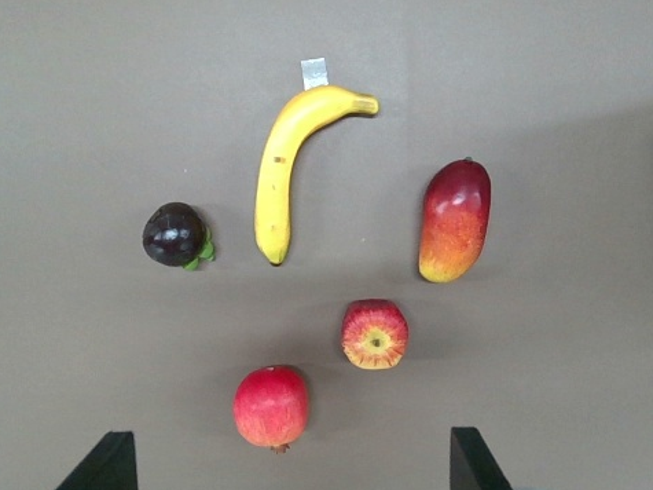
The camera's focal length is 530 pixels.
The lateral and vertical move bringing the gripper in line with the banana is zero inches to the right and six inches up.
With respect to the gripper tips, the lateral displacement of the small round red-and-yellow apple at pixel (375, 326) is two inches to the right.
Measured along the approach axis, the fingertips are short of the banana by fourteen inches.
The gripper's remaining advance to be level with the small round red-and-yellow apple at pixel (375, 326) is thirteen inches.
